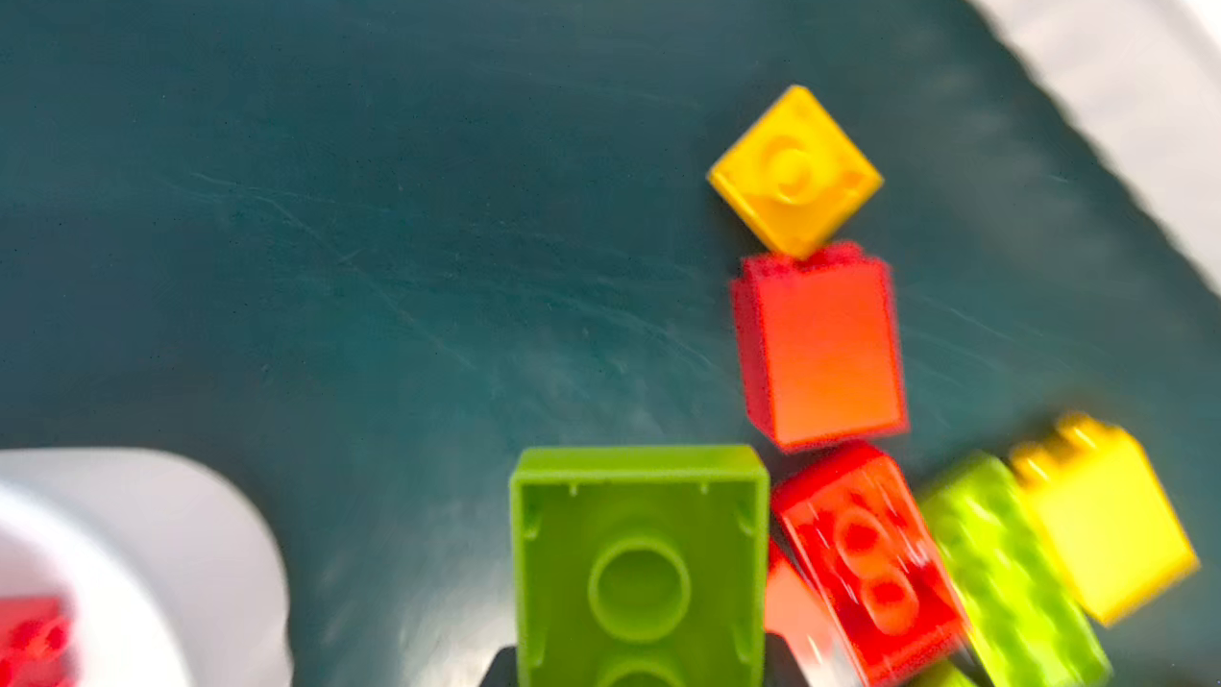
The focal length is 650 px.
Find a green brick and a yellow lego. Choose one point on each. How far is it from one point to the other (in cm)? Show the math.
Green brick: pixel (640, 527), depth ≈ 7.5 cm
Yellow lego: pixel (793, 175), depth ≈ 17.4 cm
Gap across the image ≈ 6.8 cm
Depth gap = 17.4 - 7.5 = 9.9 cm
Straight-line distance = √(gap across the image² + depth gap²) = √(6.8² + 9.9²) = 12.0 cm
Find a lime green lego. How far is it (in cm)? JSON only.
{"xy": [1037, 647], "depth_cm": 18.0}
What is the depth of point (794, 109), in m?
0.172
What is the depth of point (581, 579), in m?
0.076
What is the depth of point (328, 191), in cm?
18.2
